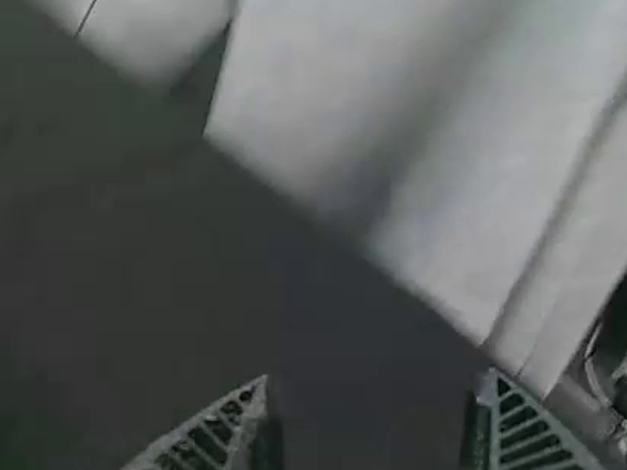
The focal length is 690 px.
From the viewpoint of this photo, the surface at (396, 411) is 30 cm away.
The photo places the surface at (160, 288) at a depth of 30 cm.
How much farther the surface at (255, 34) is than the surface at (316, 219) from the camera: 14 cm.
The photo places the surface at (146, 334) at a depth of 29 cm.
When the surface at (311, 305) and the surface at (477, 89) are compared by distance to the camera, the closer is the surface at (311, 305).
The direct distance between the surface at (311, 305) and the surface at (255, 34) works out to 26 cm.
